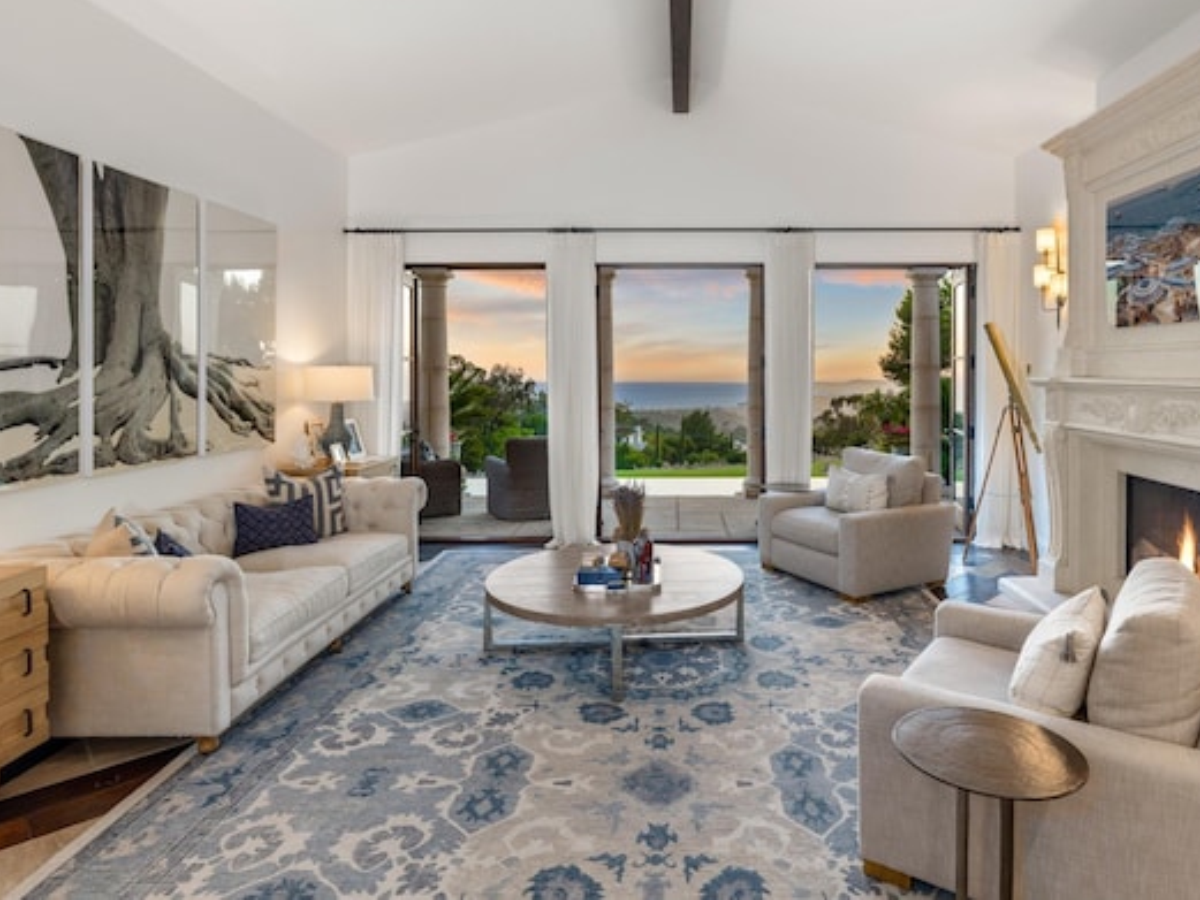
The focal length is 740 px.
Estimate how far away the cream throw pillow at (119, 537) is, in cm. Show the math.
Edges: (83, 552), (155, 550)
Physical span ~ 28.0 cm
Span in pixels = sqrt((155 - 83)**2 + (552 - 550)**2) = 72 px
Distance from the camera = focal length * physical span / span in pixels = 740 * 28.0 / 72 = 287.8 cm
